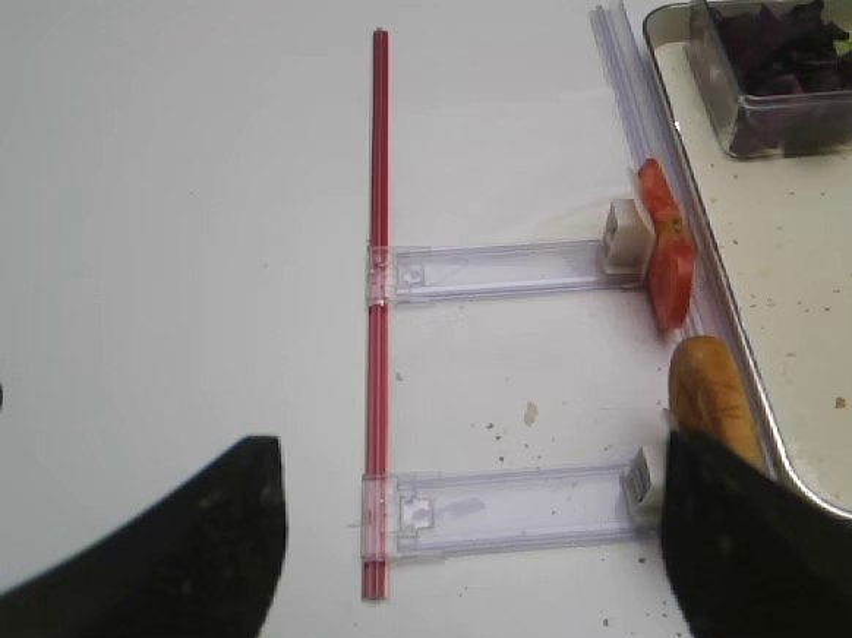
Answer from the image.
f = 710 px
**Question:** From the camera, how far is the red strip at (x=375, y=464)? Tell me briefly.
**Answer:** It's roughly 34.5 cm from the lens.

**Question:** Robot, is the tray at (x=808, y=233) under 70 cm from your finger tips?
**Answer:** Yes

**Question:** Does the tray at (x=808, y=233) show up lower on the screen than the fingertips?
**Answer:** No.

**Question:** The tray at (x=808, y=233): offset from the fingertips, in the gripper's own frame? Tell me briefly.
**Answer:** Shift 19.6 cm right, 3.6 cm down and 29.8 cm forward.

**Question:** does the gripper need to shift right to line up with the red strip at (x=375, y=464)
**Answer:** No

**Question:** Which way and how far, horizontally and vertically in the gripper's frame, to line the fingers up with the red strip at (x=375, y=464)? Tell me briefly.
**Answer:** You'd move 4.5 cm left and 12.2 cm down.

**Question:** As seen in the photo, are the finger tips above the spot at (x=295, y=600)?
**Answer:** Yes.

